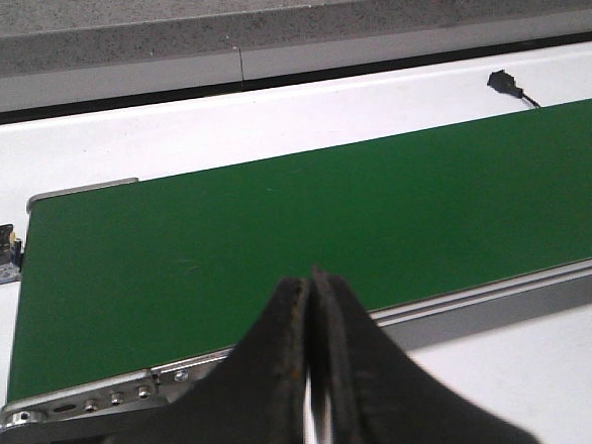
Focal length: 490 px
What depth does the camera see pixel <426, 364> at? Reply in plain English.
Estimated at 35.6 centimetres.
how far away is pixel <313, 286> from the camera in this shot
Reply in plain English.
Maybe 11.4 centimetres.
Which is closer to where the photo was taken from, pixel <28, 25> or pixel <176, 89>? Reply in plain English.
Should be pixel <28, 25>.
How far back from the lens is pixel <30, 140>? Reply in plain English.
Looks like 50.7 centimetres.
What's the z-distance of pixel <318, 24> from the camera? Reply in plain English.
The depth is 50.9 centimetres.
